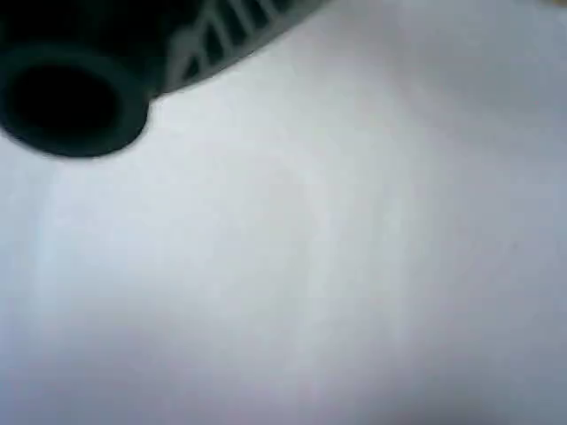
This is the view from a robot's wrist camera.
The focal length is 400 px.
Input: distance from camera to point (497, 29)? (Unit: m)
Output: Maybe 0.159 metres.
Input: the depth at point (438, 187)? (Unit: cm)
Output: Roughly 18.7 centimetres from the viewpoint.
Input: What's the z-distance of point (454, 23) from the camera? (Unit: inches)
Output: I'd say 6.3 inches.
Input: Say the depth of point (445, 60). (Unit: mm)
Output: Its depth is about 164 millimetres.
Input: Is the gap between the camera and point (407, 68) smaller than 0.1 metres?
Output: no
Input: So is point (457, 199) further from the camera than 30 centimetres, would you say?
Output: no
